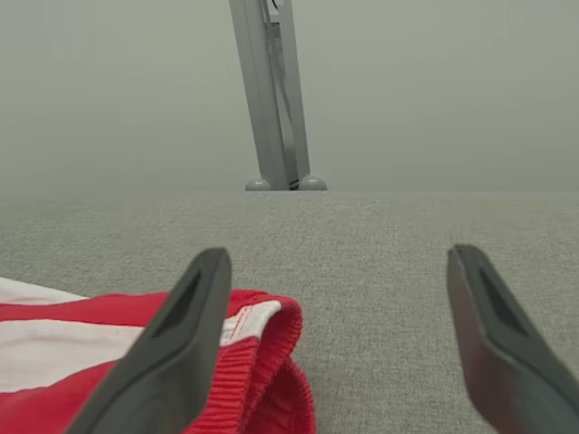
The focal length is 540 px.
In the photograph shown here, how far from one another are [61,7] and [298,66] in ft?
1.047

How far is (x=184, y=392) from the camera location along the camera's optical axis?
0.084m

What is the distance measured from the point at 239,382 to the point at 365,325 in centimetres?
11.4

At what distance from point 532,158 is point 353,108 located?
24.0 centimetres

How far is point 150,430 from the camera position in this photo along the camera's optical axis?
73 mm

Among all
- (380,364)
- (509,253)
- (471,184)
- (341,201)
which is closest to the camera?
(380,364)

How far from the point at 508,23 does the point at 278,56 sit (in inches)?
11.19

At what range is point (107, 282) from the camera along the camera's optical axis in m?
0.348

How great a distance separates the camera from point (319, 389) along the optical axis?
24.7 centimetres

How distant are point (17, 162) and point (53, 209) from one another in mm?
460

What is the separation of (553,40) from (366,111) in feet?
0.777

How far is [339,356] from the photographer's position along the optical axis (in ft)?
0.861

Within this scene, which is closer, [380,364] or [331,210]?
[380,364]

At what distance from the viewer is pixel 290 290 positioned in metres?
0.314

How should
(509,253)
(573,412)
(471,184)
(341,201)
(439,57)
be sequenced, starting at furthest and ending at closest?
(471,184)
(439,57)
(341,201)
(509,253)
(573,412)

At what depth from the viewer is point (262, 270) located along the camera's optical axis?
0.338 meters

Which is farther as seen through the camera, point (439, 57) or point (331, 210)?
point (439, 57)

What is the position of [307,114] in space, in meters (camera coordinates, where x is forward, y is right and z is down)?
(0.724, 0.023, -0.138)

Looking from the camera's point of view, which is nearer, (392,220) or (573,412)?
(573,412)

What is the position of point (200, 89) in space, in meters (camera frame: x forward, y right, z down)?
(0.731, -0.120, -0.171)

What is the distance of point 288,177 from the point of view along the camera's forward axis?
79.1 centimetres

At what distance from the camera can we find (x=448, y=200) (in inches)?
16.12

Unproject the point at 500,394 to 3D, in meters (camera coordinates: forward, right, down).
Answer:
(0.077, 0.031, 0.026)
